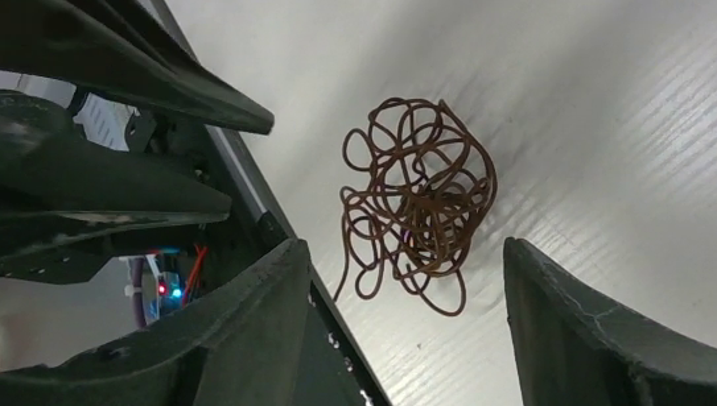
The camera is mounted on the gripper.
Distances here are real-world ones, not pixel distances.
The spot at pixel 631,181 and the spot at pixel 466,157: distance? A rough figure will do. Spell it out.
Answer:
Seven centimetres
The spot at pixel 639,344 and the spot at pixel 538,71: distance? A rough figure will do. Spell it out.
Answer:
Seventeen centimetres
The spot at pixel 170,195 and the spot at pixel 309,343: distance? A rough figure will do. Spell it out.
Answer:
Sixteen centimetres
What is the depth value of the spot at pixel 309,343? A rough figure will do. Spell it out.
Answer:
Thirty-one centimetres
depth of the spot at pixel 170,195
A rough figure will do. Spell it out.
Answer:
Nineteen centimetres
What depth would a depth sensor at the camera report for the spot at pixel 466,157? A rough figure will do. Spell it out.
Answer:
Twenty-four centimetres
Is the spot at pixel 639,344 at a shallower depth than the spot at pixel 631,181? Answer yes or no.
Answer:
Yes
